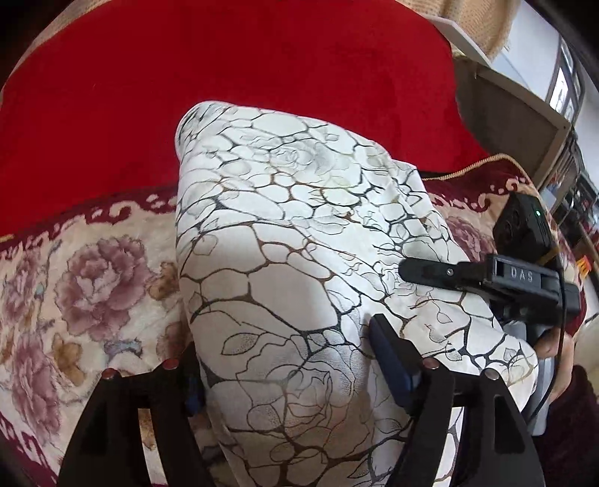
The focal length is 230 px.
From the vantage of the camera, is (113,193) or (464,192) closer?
(113,193)

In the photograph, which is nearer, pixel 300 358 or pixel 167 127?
pixel 300 358

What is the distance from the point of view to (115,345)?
0.468 ft

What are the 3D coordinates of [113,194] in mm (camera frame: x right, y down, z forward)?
(-305, -100, 275)

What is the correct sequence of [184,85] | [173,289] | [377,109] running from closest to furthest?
1. [173,289]
2. [184,85]
3. [377,109]

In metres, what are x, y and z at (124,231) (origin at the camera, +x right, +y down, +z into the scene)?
(-0.232, -0.031, 0.238)

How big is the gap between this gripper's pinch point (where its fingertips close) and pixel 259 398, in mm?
65

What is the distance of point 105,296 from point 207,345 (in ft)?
0.595

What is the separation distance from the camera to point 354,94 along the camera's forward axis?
0.319 meters

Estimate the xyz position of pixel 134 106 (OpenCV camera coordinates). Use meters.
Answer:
(-0.264, -0.239, 0.237)

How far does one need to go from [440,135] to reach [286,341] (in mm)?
547

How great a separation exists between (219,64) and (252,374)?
0.409 m

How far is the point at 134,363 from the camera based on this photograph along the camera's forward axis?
5.58 inches

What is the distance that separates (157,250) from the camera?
8.89 inches

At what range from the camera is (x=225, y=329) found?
8.2cm

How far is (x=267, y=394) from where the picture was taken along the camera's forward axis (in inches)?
2.74

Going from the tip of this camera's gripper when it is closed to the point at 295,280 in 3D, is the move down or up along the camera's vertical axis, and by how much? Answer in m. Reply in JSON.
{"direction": "up", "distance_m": 0.024}

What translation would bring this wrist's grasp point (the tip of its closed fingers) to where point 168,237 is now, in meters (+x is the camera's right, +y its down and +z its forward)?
(-0.154, -0.055, 0.109)

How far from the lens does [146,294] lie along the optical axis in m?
0.188

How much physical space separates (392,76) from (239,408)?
527mm

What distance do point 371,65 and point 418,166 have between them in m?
0.223

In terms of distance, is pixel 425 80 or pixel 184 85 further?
pixel 425 80

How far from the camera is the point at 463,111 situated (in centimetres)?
44.7

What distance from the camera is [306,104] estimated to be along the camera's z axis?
0.309 metres

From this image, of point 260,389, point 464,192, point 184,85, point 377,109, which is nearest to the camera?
point 260,389

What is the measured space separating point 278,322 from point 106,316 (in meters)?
0.190

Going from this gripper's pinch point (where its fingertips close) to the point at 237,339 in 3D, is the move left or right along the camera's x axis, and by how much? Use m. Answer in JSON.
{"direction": "left", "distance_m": 0.023}
